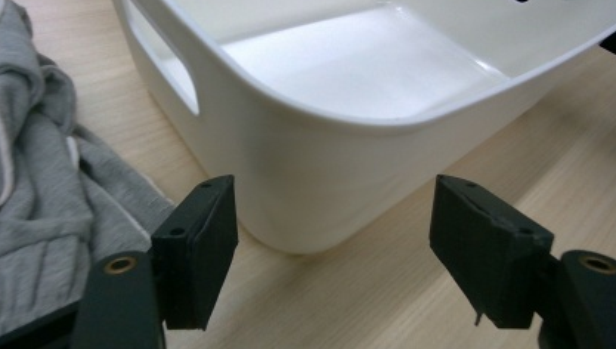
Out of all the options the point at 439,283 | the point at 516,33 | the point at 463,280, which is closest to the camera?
the point at 463,280

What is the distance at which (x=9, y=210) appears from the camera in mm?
121

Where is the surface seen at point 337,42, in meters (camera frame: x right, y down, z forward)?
(0.024, -0.107, 0.258)

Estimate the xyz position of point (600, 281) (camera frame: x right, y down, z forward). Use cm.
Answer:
(5.3, 1.9, 5.7)

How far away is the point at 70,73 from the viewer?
0.20 m

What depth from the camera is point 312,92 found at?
0.713 feet

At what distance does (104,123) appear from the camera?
0.589 feet

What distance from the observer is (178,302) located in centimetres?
6.9

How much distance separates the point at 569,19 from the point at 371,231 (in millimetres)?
217

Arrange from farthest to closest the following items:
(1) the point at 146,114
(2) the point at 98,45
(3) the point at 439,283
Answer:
(2) the point at 98,45 → (1) the point at 146,114 → (3) the point at 439,283

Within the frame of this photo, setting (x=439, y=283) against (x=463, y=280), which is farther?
(x=439, y=283)

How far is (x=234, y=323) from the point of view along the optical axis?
130 millimetres

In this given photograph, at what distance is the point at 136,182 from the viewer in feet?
0.49

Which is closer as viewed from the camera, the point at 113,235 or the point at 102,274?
the point at 102,274

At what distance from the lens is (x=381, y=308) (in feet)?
0.47

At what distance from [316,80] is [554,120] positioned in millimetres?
199

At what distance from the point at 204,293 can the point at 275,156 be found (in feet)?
0.14

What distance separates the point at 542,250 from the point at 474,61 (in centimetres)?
26.3

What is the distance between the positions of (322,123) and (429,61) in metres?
0.23

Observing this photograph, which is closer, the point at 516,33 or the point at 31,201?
the point at 31,201

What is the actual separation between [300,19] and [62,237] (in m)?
0.22

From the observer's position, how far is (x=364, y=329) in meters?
0.14

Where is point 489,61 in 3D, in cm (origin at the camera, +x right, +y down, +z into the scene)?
(15.8, -9.8, 27.6)
